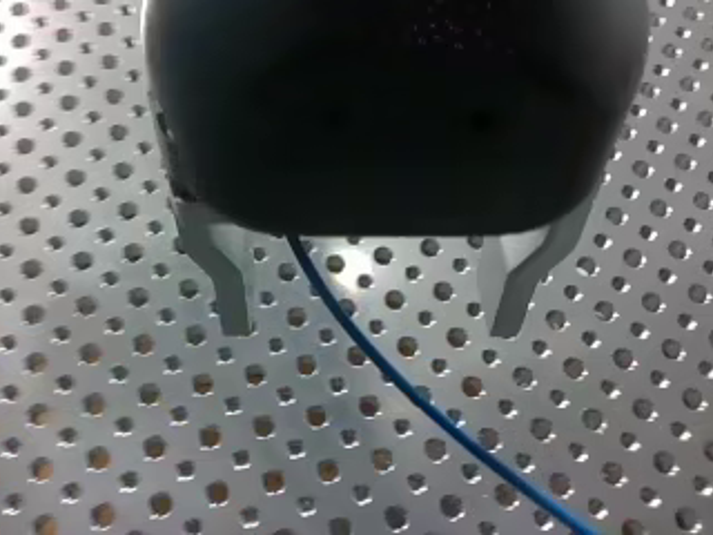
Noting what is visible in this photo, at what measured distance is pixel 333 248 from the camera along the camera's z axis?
0.277m

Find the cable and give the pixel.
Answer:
[397,380]

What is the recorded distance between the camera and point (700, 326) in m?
0.272

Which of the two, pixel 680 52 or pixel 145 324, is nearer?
pixel 145 324

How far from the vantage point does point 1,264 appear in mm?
265

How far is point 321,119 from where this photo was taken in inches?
3.10

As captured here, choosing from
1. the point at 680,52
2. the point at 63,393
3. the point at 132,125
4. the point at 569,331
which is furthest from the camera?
the point at 680,52

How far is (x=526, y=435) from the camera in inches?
9.82

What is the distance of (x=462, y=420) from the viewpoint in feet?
0.825

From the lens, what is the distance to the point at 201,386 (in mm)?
254

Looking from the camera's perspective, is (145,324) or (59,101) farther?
(59,101)

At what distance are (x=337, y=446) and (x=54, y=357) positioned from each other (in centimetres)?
11.2

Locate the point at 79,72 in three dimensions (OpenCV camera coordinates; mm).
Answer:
(-126, -89, 306)

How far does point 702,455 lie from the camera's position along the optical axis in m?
0.251

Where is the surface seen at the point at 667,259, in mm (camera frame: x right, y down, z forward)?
(126, -3, 284)

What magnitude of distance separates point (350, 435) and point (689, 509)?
0.121 meters

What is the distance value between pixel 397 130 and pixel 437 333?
191mm
